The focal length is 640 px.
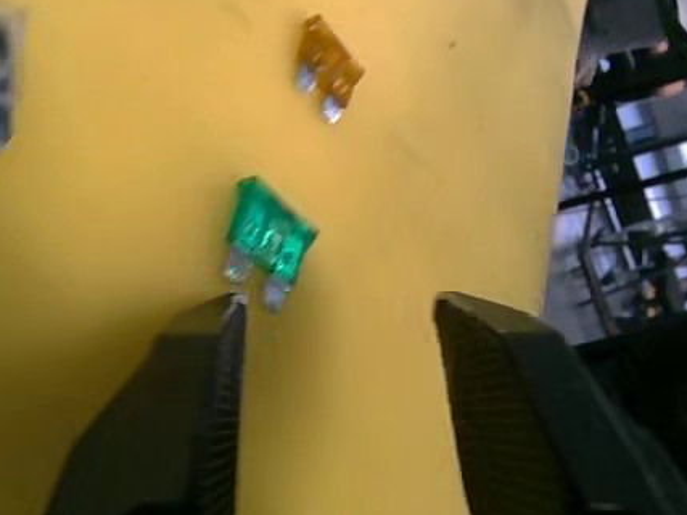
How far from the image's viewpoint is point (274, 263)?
114mm

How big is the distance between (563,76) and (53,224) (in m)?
0.331

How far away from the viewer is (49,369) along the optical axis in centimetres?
7.5

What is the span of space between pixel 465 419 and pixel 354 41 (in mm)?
104

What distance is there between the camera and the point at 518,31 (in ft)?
0.974

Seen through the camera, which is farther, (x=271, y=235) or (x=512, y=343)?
(x=271, y=235)

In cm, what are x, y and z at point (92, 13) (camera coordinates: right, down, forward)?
(-3.8, -3.7, 9.3)

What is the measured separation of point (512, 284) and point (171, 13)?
14.6 centimetres

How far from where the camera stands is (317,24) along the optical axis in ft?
0.469

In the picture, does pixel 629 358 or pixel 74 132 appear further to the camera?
pixel 629 358

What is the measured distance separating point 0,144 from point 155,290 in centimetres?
2.9

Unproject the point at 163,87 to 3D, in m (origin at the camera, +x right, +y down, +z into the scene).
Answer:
(-0.030, -0.028, 0.101)

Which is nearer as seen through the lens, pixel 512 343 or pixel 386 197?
pixel 512 343

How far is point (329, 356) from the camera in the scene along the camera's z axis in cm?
12.1

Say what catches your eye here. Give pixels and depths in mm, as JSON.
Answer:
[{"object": "green fuse", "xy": [271, 232], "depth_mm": 115}]

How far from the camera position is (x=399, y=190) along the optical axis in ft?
0.533

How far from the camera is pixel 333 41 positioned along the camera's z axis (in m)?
0.146

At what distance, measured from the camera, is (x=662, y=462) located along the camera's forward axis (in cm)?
6.5
